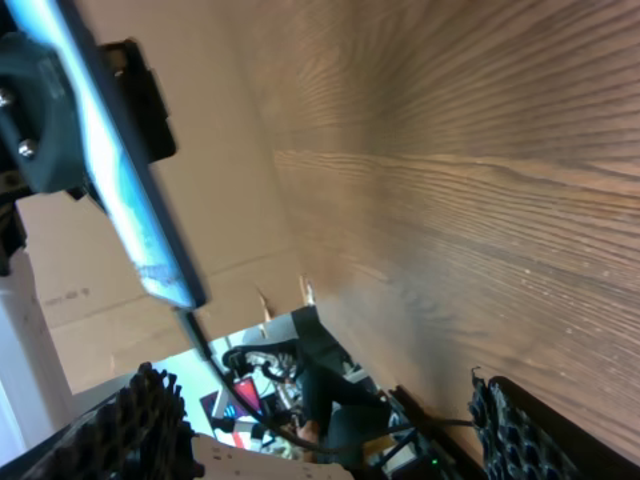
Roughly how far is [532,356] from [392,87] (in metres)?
0.261

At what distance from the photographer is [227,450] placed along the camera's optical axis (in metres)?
0.416

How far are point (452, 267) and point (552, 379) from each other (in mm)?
126

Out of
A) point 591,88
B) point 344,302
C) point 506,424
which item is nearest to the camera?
point 506,424

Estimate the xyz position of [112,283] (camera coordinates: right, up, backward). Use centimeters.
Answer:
(-43.8, -9.2, -92.7)

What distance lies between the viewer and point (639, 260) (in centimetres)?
22.6

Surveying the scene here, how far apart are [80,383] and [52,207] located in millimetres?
384

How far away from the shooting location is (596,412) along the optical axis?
293 mm

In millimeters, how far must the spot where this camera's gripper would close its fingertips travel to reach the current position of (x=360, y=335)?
682

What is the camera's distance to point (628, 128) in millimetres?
208

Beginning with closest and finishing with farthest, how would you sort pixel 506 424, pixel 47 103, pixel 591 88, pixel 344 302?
pixel 506 424, pixel 47 103, pixel 591 88, pixel 344 302

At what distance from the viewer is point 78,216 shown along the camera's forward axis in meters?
0.877

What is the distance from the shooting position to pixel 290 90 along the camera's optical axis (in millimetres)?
671

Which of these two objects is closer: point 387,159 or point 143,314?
point 387,159

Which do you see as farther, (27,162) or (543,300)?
(543,300)

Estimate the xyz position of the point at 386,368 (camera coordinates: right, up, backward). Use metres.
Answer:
(0.107, -0.208, -0.695)

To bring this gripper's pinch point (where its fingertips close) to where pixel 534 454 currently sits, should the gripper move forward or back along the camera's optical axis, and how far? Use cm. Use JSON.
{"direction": "back", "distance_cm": 2.3}

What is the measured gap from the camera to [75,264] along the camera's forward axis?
89.6 cm

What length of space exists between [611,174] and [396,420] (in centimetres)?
52.3

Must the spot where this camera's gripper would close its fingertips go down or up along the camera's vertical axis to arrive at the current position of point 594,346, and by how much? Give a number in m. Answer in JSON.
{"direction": "down", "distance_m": 0.035}

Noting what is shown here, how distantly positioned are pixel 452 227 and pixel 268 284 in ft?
2.217

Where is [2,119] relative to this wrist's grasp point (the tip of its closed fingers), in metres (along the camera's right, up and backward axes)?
(-0.139, 0.086, -0.094)

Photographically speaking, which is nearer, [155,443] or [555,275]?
[155,443]

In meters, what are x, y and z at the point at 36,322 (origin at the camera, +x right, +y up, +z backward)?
(-0.200, -0.058, -0.311)

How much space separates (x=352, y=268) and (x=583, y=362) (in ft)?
1.350

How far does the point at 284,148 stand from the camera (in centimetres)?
81.2

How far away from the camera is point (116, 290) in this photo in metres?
0.933
